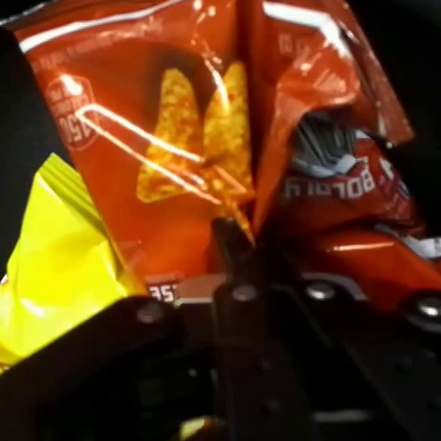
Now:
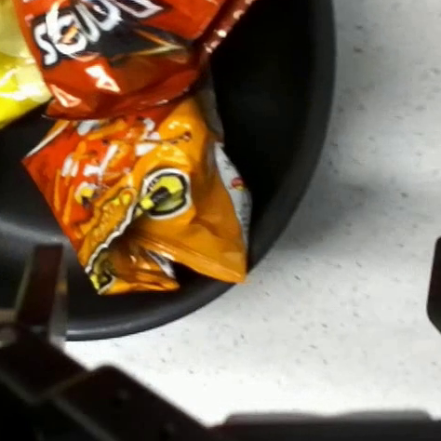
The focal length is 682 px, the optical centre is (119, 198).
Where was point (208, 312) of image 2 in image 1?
out of view
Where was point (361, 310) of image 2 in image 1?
out of view
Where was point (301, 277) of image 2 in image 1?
out of view
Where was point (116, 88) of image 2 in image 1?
out of view
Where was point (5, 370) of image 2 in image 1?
on the gripper
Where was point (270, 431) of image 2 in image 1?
on the gripper
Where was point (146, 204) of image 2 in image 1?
out of view
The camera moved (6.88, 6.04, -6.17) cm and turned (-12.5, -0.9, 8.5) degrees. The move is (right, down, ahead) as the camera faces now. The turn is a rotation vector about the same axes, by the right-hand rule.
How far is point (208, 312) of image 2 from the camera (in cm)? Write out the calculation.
Same point in image 1: out of view, so can't triangulate
Depth ≈ 37.4 cm
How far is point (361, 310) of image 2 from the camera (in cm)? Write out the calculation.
Same point in image 1: out of view, so can't triangulate
Depth ≈ 34.4 cm
